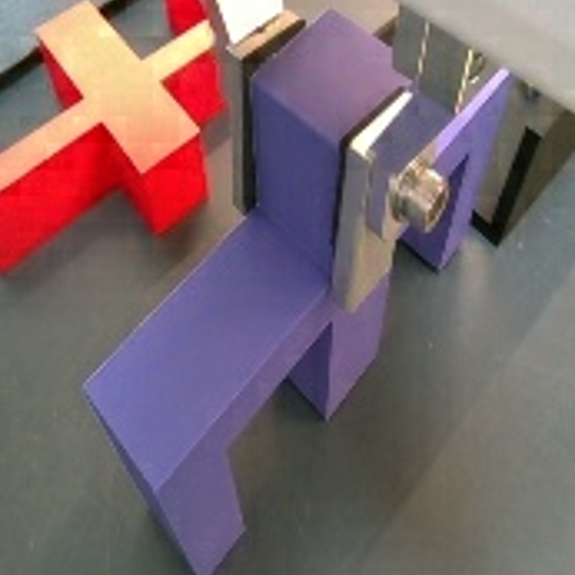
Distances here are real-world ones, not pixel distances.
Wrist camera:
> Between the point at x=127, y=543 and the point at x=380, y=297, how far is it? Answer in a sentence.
From the point at x=380, y=297 to the point at x=127, y=543 it is 111 mm.
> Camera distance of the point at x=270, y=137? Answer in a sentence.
The point at x=270, y=137 is at a depth of 146 mm.
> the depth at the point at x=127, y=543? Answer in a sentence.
The distance between the camera and the point at x=127, y=543 comes out to 176 mm.
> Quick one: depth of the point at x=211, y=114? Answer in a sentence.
In camera coordinates, the point at x=211, y=114 has a depth of 274 mm.
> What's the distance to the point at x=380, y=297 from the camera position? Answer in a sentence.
From the lens, the point at x=380, y=297 is about 193 mm away.
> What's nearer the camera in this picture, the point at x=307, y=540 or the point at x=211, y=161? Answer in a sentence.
The nearer to the camera, of the point at x=307, y=540 and the point at x=211, y=161, is the point at x=307, y=540.
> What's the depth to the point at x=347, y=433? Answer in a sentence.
The image puts the point at x=347, y=433 at a depth of 195 mm.
